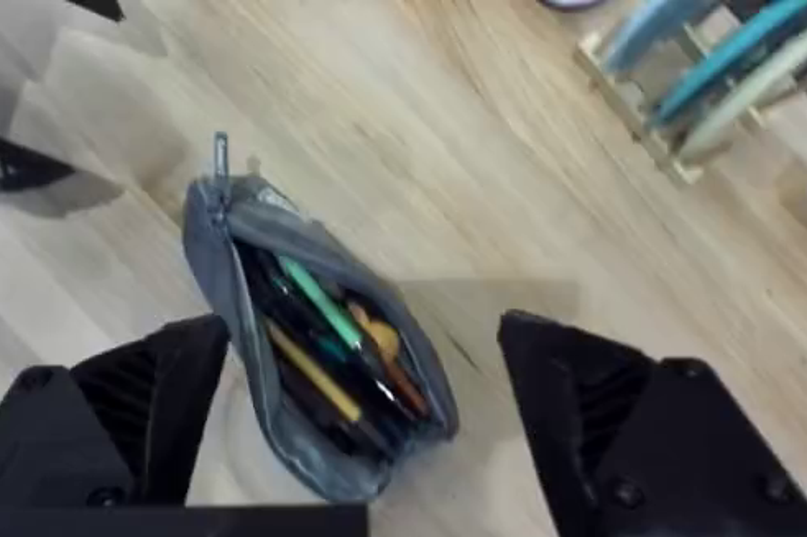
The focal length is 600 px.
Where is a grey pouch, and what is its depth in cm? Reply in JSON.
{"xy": [237, 211], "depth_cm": 34.9}
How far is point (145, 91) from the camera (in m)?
0.439
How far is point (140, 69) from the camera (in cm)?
43.9
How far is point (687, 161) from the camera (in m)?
0.419
